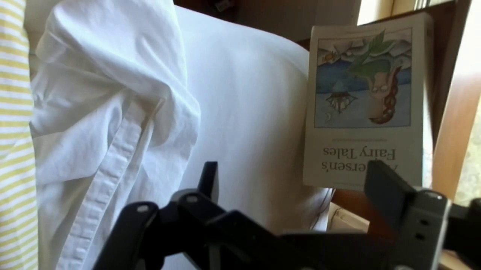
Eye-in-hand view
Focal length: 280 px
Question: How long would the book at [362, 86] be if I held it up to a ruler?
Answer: It measures roughly 20 cm.

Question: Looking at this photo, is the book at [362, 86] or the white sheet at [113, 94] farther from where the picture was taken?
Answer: The book.

